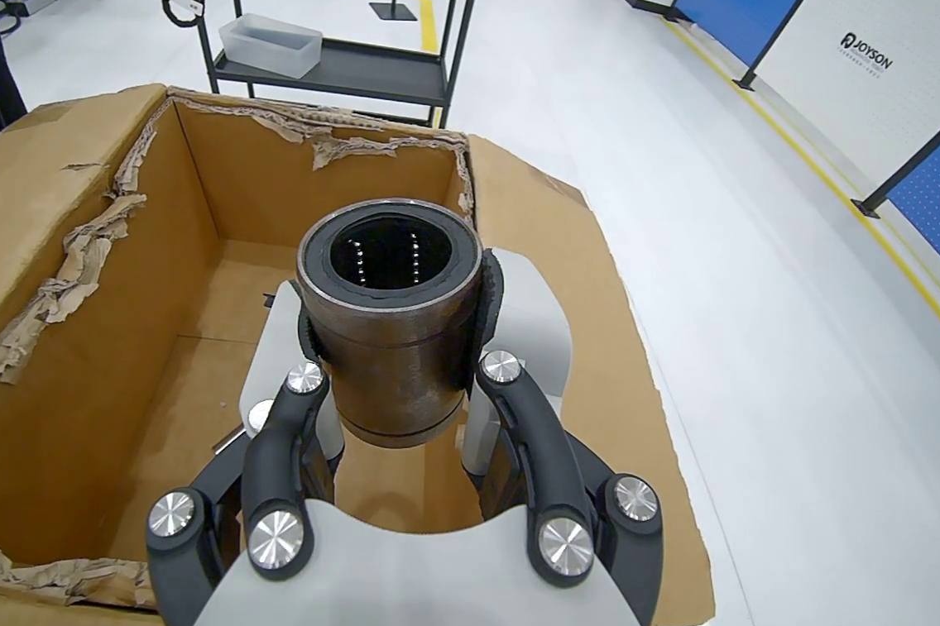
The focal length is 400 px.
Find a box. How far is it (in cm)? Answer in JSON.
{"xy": [69, 342], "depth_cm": 21.0}
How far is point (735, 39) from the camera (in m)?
3.11
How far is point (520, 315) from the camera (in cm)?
9.4
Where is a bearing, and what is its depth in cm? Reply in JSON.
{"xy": [386, 361], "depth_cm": 10.0}
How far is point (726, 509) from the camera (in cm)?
98.2
